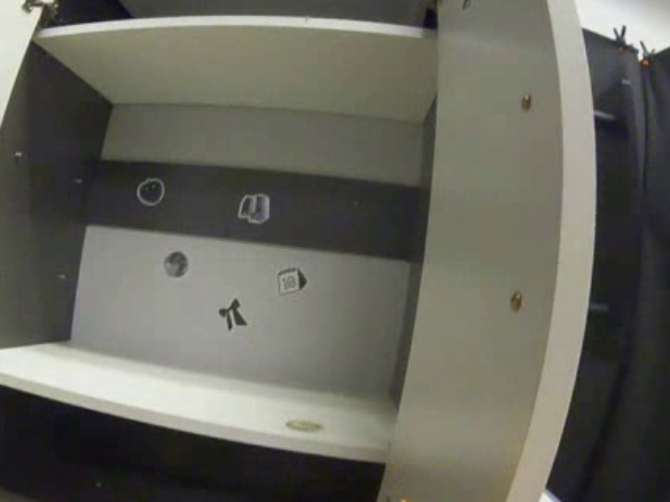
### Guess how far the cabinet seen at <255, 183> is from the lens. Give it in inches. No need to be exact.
Roughly 28in from the viewpoint.

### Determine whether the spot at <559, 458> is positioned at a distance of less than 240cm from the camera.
yes

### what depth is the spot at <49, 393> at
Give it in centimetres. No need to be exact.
It's 42cm away.

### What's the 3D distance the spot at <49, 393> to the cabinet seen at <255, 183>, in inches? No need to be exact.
My estimate is 17in.

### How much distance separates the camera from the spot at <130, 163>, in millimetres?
707mm or so.

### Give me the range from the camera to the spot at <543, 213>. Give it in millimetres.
I'd estimate 197mm.

